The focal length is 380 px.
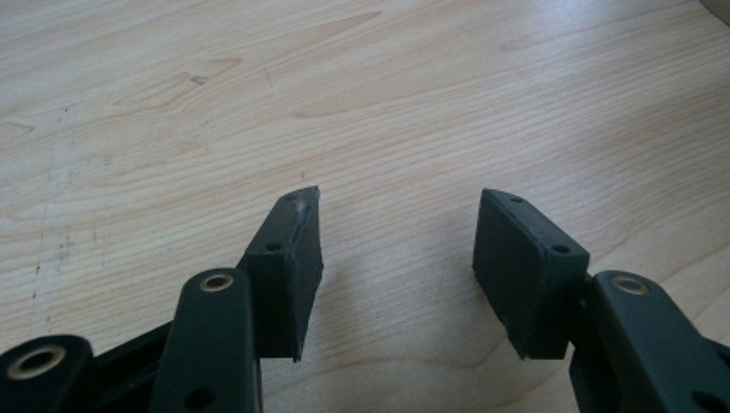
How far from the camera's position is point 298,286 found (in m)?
0.08

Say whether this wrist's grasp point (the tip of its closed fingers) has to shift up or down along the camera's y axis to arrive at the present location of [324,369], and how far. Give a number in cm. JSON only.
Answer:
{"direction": "down", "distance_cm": 3.7}

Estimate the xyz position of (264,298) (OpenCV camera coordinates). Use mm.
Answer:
(-20, 18, 73)

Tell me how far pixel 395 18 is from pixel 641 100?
0.11 metres

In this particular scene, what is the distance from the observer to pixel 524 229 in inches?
2.99

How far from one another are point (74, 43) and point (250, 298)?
227 millimetres

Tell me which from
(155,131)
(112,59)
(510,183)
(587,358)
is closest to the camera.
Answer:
(587,358)

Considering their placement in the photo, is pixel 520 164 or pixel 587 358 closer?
pixel 587 358

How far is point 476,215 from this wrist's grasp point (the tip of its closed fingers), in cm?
2.7

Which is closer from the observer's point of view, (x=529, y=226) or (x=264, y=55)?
(x=529, y=226)

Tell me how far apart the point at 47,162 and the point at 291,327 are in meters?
0.15

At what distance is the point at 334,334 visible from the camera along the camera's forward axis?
0.11 m

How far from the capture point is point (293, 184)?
0.443 ft

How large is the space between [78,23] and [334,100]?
180 mm

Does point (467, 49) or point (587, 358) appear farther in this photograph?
point (467, 49)

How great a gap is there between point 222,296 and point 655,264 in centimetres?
11.3

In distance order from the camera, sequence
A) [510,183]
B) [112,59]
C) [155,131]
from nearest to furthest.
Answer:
[510,183] → [155,131] → [112,59]

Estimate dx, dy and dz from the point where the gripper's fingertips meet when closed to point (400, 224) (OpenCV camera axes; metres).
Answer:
(0.002, -0.002, 0.008)

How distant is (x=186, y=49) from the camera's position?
0.19 meters

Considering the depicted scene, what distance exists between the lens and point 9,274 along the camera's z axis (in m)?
0.13

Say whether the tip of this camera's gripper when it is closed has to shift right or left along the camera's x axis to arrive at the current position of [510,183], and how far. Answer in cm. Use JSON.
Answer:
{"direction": "right", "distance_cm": 3.9}

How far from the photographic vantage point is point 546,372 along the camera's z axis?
0.09m

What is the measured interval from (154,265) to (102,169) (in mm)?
58

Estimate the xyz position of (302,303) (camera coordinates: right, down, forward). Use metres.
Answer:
(-0.013, 0.020, 0.079)

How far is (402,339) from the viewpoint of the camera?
103 mm

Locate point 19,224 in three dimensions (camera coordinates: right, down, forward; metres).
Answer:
(-0.133, 0.007, 0.143)

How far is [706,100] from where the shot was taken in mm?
131
